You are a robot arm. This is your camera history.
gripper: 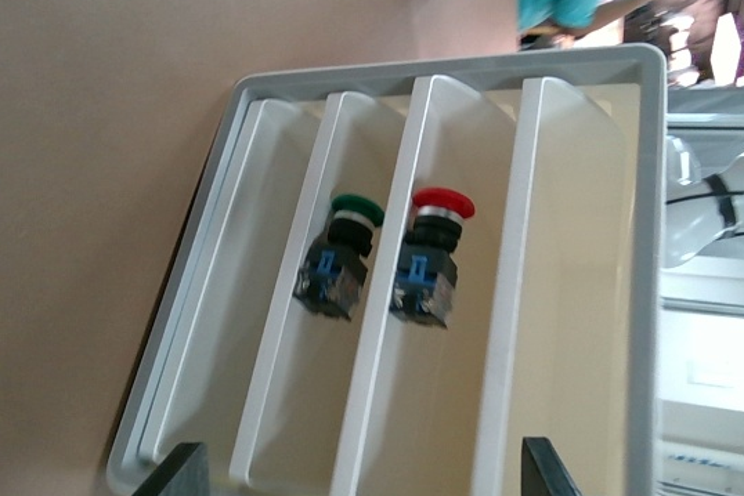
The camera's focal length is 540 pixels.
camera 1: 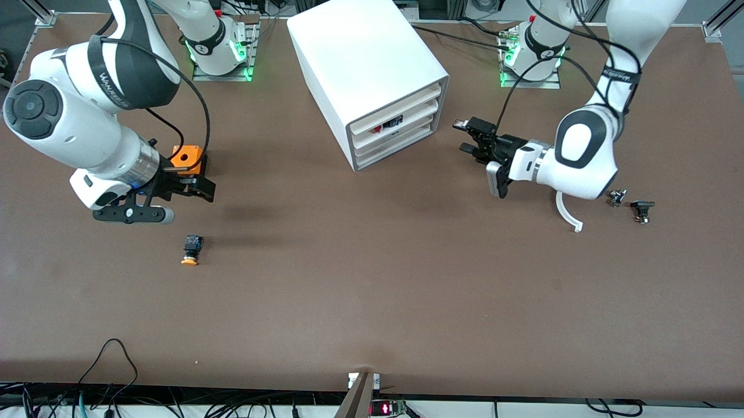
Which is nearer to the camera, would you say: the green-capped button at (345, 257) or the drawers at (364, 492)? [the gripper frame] The drawers.
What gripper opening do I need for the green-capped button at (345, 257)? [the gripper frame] I'd estimate 3.5 centimetres.
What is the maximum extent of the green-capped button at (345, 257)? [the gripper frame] Approximately 8.0 centimetres.
